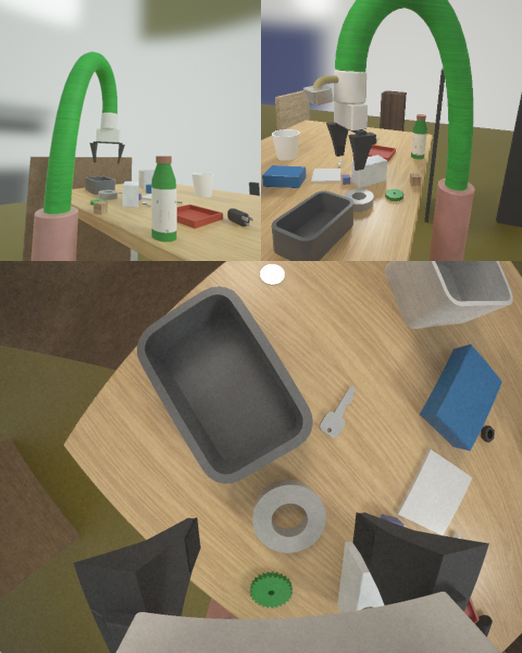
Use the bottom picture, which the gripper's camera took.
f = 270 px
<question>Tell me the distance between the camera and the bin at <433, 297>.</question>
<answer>159 mm.</answer>
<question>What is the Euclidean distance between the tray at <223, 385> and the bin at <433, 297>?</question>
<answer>194 mm.</answer>
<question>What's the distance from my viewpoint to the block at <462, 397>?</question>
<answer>197 mm.</answer>
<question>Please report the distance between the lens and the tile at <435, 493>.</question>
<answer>239 mm.</answer>
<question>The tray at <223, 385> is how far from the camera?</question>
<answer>229 mm.</answer>
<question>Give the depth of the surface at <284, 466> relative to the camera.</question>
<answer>243 mm.</answer>
